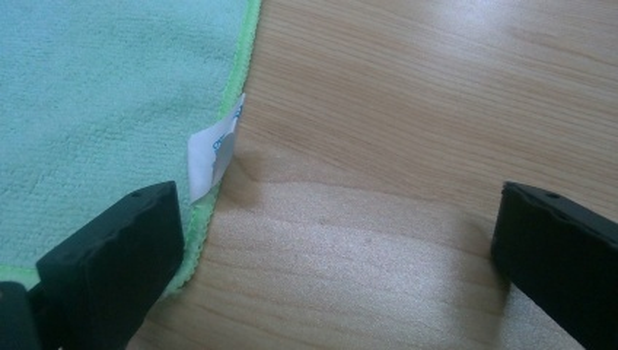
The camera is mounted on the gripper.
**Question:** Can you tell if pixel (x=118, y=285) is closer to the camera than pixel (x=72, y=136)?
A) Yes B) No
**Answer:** A) Yes

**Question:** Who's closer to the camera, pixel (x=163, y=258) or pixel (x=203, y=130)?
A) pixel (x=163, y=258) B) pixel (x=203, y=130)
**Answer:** A) pixel (x=163, y=258)

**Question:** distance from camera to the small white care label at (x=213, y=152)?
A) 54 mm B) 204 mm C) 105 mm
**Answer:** C) 105 mm

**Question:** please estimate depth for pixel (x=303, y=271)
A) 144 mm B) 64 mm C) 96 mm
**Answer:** C) 96 mm

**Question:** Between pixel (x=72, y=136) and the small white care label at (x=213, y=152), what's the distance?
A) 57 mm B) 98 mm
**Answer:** A) 57 mm

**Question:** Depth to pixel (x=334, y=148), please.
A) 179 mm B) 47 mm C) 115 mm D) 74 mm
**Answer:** C) 115 mm

